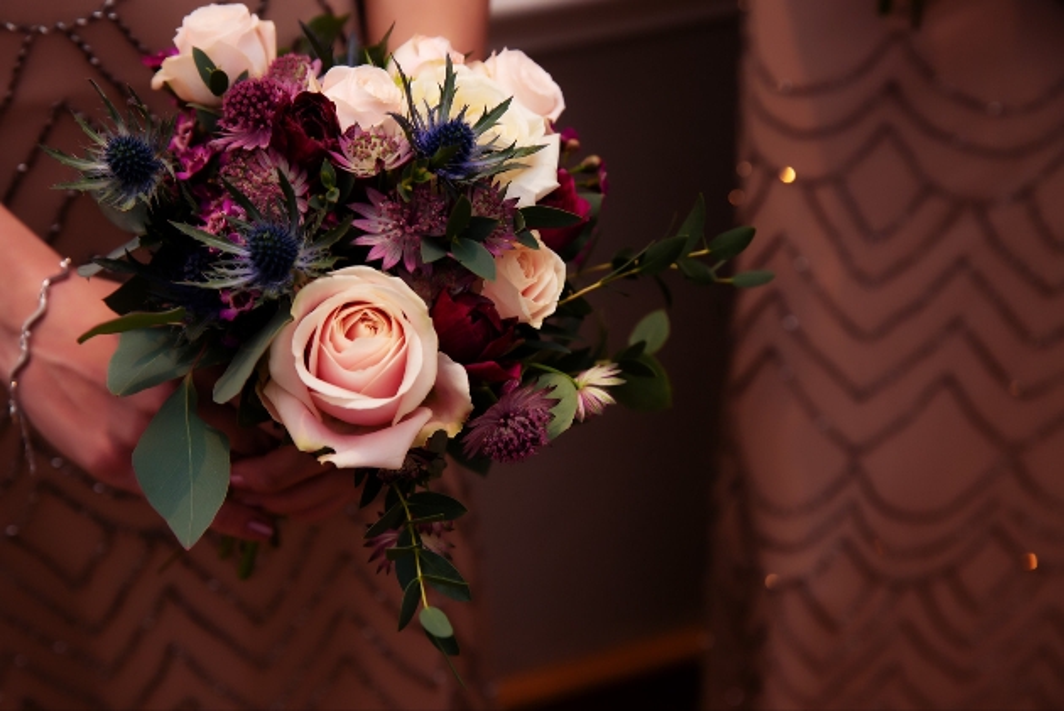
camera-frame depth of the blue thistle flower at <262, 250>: 16.4 in
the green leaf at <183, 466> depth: 17.6 in
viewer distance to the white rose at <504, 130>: 17.9 in
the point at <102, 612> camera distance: 24.3 in
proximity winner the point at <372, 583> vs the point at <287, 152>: the point at <287, 152>
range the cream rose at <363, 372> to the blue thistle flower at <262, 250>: 2.0 in
